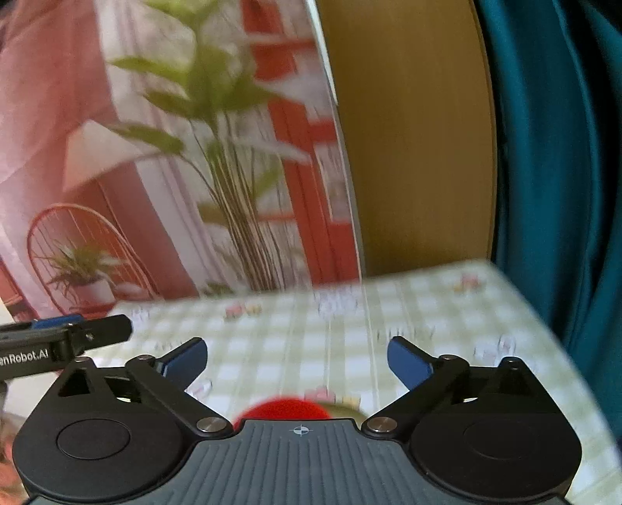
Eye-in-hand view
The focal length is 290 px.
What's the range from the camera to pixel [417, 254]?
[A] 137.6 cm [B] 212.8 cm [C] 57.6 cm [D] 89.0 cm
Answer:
[C]
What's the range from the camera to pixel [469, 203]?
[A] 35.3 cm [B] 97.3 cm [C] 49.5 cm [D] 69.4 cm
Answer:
[C]
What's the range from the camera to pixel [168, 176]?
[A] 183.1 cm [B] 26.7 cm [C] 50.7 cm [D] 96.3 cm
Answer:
[C]
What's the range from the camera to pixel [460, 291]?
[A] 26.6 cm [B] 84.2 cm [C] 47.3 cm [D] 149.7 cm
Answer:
[C]
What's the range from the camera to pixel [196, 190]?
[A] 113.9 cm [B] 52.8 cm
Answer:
[B]
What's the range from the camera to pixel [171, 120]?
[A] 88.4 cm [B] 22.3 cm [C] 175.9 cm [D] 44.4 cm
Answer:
[D]
